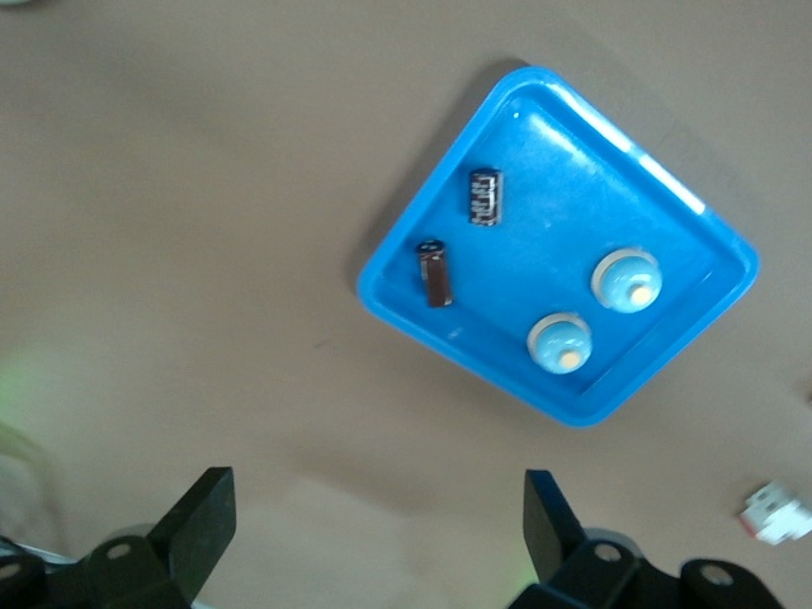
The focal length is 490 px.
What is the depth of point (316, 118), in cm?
42.3
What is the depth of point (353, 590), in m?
0.751
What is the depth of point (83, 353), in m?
0.526
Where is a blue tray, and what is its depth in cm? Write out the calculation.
Location: (588, 196)
Edge pixels: (465, 366), (649, 155)
Apparent size = sqrt((649 - 465)^2 + (366 - 155)^2) = 280 px
Real size ≈ 26.2 cm
Distance from the camera = focal length * real size / apparent size = 490 * 26.2 / 280 = 45.9 cm
